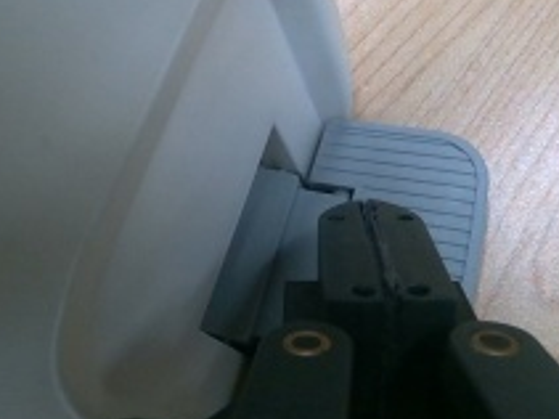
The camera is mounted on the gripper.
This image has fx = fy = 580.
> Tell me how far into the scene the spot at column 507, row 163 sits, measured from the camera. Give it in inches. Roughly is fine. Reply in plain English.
The estimated depth of the spot at column 507, row 163 from the camera is 5 in.
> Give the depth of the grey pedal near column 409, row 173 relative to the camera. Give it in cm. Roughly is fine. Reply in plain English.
Relative to the camera, the grey pedal near column 409, row 173 sits at a depth of 12 cm.
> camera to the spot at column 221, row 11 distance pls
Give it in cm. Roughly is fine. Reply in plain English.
The camera is separated from the spot at column 221, row 11 by 8 cm.
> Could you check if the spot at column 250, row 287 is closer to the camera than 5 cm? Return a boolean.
false
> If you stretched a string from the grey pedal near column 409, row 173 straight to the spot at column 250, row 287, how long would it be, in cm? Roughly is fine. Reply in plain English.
The estimated distance from the spot at column 250, row 287 to the grey pedal near column 409, row 173 is 5 cm.
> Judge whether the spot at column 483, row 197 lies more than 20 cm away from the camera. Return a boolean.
false
